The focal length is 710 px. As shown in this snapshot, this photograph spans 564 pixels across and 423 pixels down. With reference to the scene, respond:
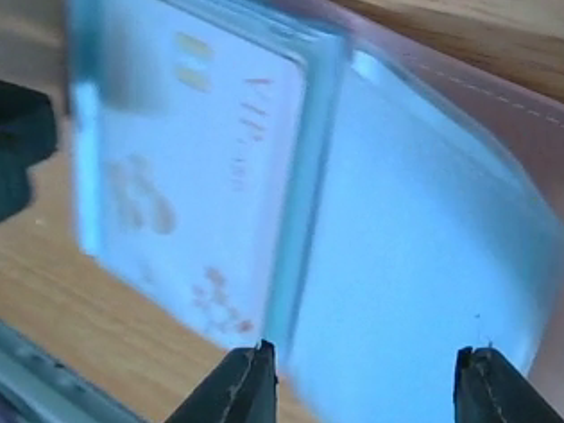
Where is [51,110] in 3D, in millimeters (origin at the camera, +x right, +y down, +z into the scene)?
(-58, -26, 184)

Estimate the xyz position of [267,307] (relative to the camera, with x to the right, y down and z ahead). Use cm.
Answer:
(-0.3, 2.2, 17.3)

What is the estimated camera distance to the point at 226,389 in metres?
0.08

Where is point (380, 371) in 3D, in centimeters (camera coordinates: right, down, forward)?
(2.1, 3.4, 15.1)

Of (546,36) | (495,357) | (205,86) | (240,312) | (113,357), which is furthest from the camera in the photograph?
(113,357)

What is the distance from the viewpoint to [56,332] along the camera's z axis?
28.1 cm

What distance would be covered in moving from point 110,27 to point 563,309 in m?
0.11

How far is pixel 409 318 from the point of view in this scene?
0.14 metres

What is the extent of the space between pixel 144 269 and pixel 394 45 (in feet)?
0.33

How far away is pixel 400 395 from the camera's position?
14.7cm

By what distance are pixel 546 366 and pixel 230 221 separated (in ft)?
0.25

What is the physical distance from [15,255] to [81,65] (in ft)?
0.41

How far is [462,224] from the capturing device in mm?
114

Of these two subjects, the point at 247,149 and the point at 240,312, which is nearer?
the point at 247,149

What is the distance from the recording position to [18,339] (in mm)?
335

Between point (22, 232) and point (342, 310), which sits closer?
point (342, 310)

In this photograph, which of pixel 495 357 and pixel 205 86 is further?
pixel 205 86

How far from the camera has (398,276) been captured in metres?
0.14

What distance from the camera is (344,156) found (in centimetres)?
14.0

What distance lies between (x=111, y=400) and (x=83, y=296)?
0.197 feet

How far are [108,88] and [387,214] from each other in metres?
0.08

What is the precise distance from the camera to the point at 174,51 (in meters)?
0.15

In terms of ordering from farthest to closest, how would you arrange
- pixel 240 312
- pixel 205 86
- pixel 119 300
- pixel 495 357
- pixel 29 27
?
pixel 119 300, pixel 29 27, pixel 240 312, pixel 205 86, pixel 495 357
